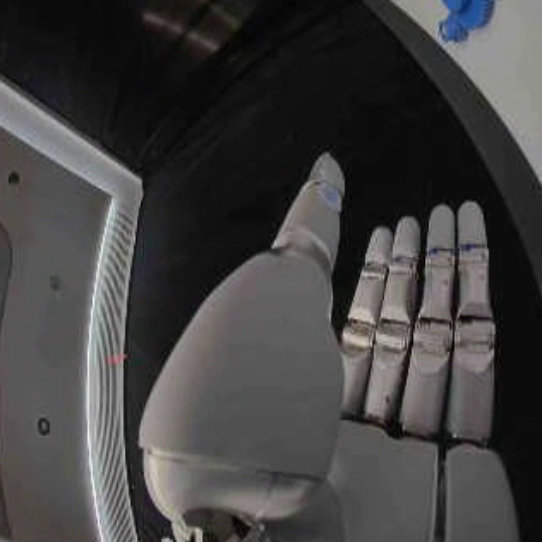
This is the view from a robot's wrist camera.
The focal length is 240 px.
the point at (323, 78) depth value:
33.8 in
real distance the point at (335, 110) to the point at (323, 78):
7.8 in
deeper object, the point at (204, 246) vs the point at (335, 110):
the point at (204, 246)
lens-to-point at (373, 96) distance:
27.2 in
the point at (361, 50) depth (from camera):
30.1 in
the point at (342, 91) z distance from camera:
30.7 in
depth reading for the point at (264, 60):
46.5 in
